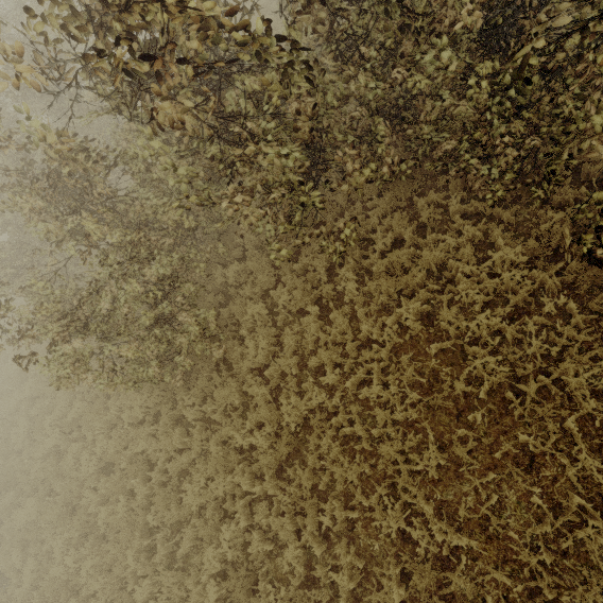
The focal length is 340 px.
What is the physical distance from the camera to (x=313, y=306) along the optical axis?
7.57 m

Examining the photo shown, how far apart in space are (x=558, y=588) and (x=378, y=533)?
2389 millimetres

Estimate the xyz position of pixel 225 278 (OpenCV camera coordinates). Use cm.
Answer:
(-216, -65, 951)

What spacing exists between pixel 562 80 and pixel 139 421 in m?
11.1

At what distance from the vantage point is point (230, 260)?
32.3 ft

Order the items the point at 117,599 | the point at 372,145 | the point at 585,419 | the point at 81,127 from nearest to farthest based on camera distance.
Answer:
the point at 585,419
the point at 372,145
the point at 117,599
the point at 81,127

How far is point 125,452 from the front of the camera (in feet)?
28.7

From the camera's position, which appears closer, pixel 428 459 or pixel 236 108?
pixel 236 108

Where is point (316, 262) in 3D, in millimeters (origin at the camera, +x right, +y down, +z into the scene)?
(350, -920, 8010)

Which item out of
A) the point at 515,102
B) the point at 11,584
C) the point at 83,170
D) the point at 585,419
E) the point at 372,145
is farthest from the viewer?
the point at 11,584

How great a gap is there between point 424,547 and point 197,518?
4.76 m

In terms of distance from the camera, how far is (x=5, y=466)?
1144 cm

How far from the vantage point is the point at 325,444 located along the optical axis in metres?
6.75

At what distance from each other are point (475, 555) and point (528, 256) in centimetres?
492

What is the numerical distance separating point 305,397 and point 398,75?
5.73 metres

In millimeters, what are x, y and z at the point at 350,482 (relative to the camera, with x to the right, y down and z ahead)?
(888, 3291, 6275)

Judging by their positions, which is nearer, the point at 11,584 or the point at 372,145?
the point at 372,145

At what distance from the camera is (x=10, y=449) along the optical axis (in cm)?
1162

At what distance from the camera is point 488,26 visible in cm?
408

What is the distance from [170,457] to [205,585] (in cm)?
282

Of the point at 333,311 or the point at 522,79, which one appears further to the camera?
the point at 333,311

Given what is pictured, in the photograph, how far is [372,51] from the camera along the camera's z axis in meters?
4.74

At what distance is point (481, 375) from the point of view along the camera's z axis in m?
5.78
